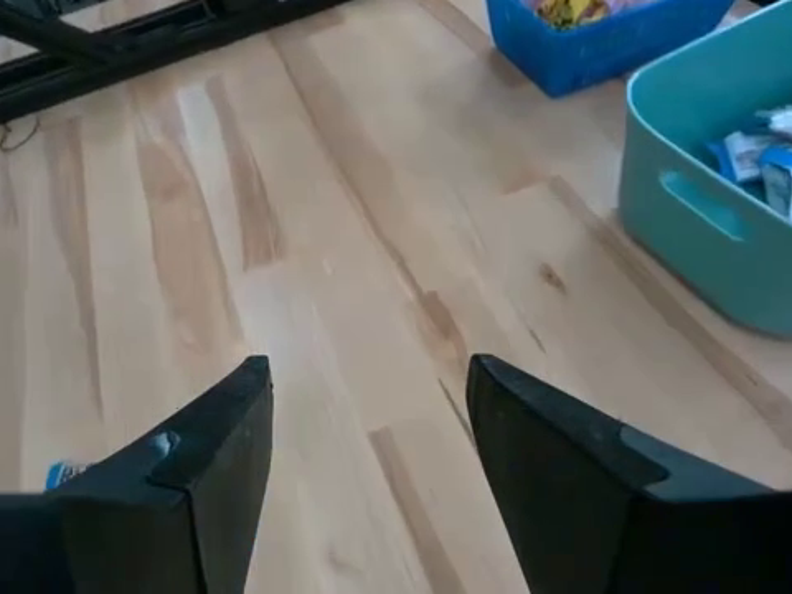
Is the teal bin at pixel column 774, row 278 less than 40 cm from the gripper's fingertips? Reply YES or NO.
YES
